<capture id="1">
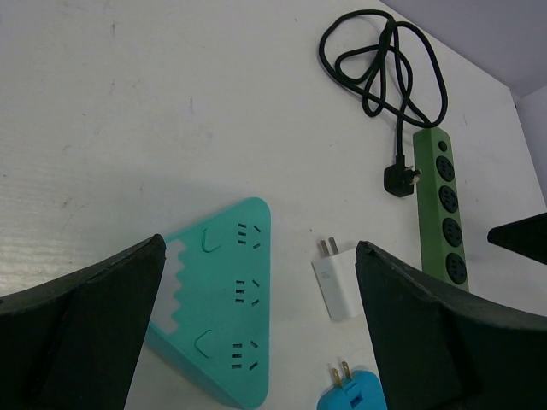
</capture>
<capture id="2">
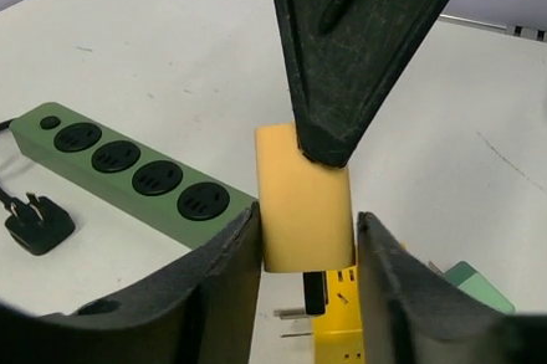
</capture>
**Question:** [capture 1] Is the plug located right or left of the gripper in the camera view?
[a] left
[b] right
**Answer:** b

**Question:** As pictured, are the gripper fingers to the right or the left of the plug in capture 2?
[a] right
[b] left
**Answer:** a

